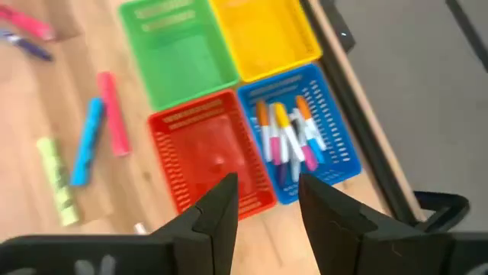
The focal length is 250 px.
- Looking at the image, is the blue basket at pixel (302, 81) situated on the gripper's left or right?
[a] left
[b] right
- b
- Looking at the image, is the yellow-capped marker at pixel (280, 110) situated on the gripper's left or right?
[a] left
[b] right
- b
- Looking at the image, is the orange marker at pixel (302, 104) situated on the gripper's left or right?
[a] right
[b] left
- a
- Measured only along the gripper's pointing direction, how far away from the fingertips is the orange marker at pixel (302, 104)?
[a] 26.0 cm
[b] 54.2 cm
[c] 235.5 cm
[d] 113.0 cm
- a
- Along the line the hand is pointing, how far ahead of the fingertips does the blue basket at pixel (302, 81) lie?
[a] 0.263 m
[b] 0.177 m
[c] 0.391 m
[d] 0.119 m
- a
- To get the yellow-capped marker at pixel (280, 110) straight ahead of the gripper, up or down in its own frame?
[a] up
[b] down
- b
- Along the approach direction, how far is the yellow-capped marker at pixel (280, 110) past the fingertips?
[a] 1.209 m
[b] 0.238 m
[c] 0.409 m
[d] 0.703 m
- b
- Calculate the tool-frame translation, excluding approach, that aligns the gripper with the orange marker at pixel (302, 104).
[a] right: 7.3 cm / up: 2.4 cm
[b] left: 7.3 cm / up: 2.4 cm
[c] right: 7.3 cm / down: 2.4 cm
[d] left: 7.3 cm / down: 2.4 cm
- c
